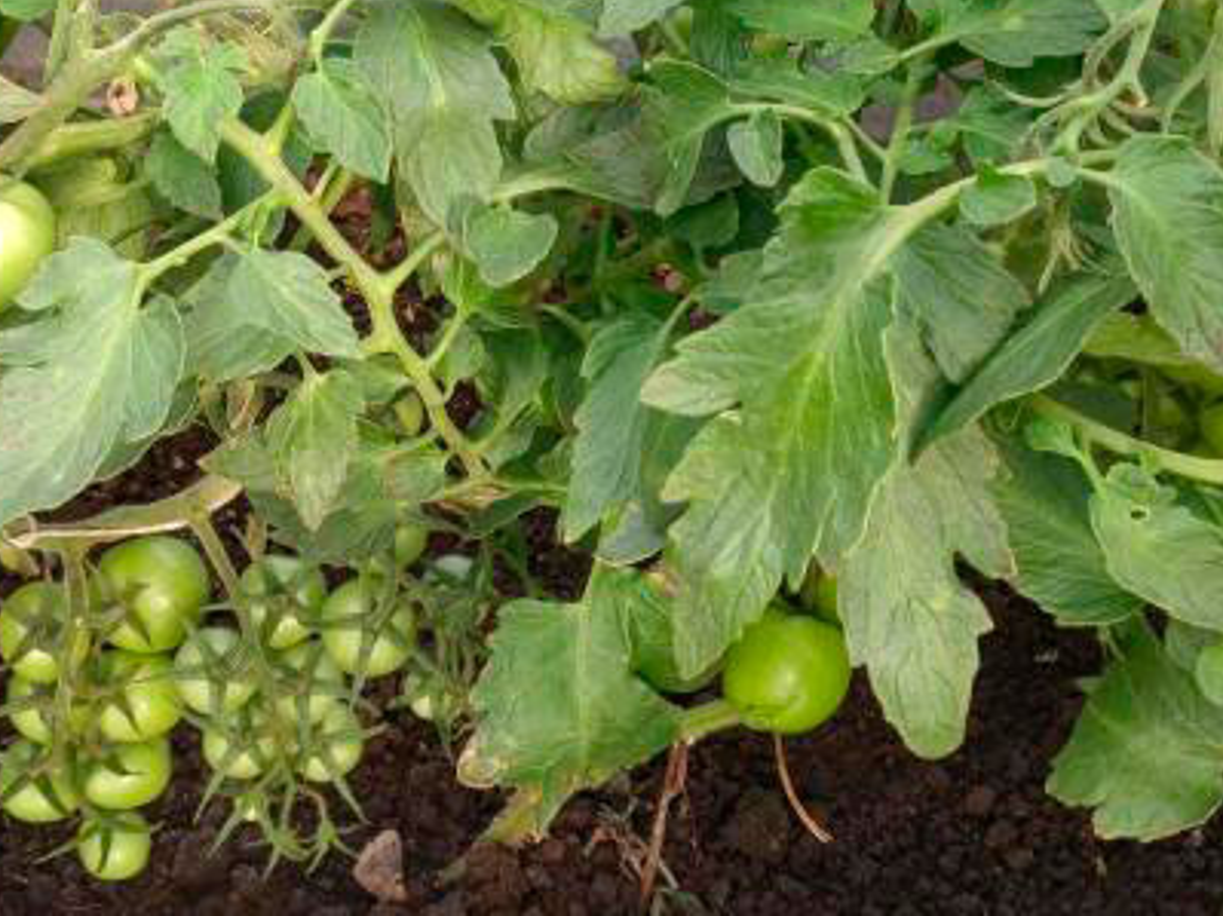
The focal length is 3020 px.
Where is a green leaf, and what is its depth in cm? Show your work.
Location: (783, 415)
Opposite edges: (697, 672), (856, 182)
Size in the image = √((856 − 697)² + (672 − 182)²) = 515 px
Physical size ≈ 14.9 cm
Depth = focal length × physical size ÷ size in the image = 3020 × 14.9 ÷ 515 = 87.4 cm
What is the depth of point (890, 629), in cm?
92.6
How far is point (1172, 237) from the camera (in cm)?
86.1
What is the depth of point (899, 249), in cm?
89.4
